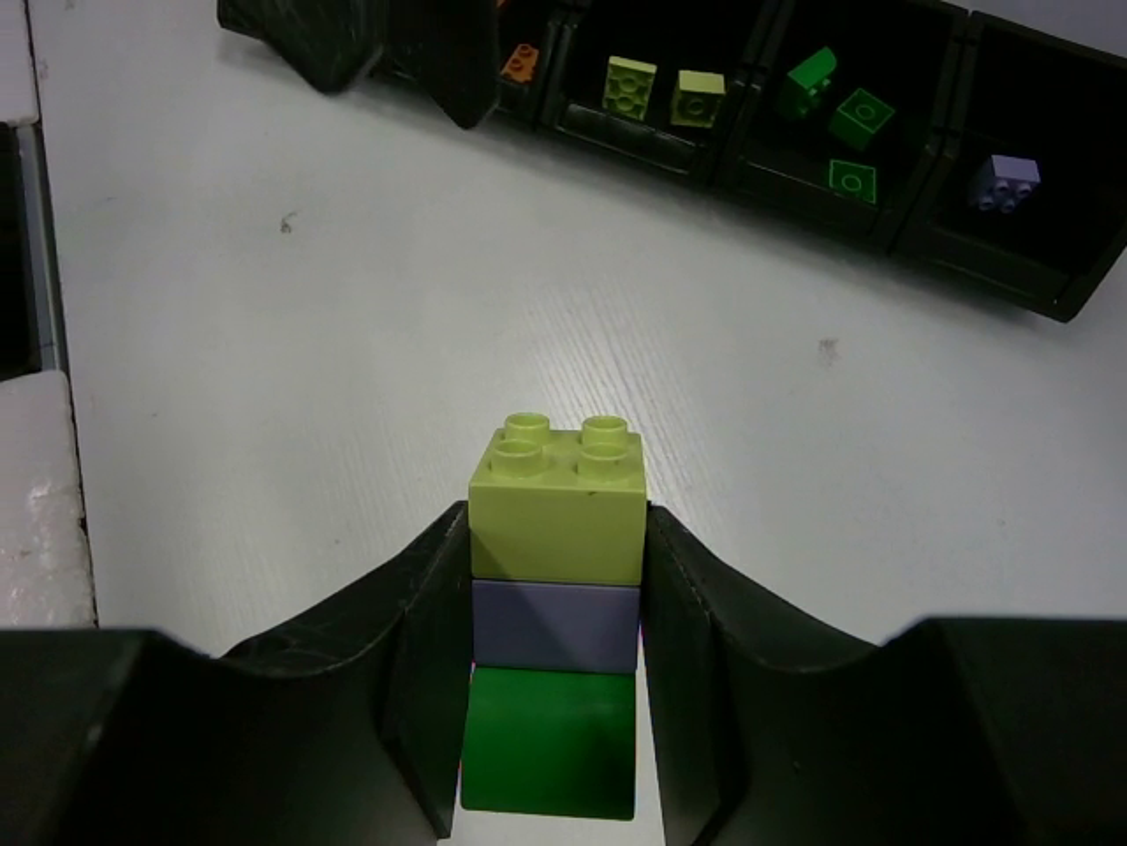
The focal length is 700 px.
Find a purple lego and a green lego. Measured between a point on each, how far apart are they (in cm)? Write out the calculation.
Purple lego: pixel (530, 624), depth ≈ 13.0 cm
Green lego: pixel (557, 497), depth ≈ 12.2 cm
Gap in the image plane ≈ 2.5 cm
Depth gap = 13.0 - 12.2 = 0.8 cm
Distance = √(gap in the image plane² + depth gap²) = √(2.5² + 0.8²) = 2.6 cm
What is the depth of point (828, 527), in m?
0.389
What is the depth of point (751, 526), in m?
0.386
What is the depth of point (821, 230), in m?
0.449
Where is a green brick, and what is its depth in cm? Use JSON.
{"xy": [550, 735], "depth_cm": 12.6}
